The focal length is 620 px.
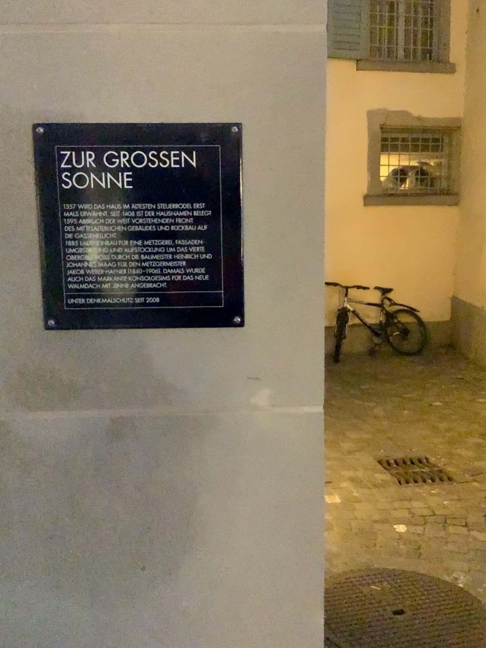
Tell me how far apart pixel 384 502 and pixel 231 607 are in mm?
2730

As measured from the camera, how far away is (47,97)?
0.83m

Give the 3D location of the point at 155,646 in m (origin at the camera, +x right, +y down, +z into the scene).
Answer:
(-0.13, 0.49, 0.96)

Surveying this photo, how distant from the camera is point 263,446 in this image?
0.92 meters

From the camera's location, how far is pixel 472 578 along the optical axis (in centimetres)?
268

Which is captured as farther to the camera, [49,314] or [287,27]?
[49,314]

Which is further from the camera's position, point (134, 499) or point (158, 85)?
point (134, 499)

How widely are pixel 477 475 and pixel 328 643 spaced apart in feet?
6.61

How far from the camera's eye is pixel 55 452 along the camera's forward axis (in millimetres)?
914

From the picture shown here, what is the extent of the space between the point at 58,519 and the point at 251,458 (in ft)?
0.98

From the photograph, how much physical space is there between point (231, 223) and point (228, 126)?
13cm

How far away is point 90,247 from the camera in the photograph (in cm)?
86

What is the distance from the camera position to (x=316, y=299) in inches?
34.7

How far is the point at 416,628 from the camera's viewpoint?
2321mm

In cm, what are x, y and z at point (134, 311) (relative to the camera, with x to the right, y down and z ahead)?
(-15, -2, 88)

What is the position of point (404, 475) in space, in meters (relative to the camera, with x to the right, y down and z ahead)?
(1.00, 0.94, 3.89)

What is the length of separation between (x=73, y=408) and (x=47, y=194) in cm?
30

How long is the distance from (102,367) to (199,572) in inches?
13.4

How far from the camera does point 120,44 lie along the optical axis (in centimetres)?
82

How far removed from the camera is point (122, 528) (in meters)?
0.93
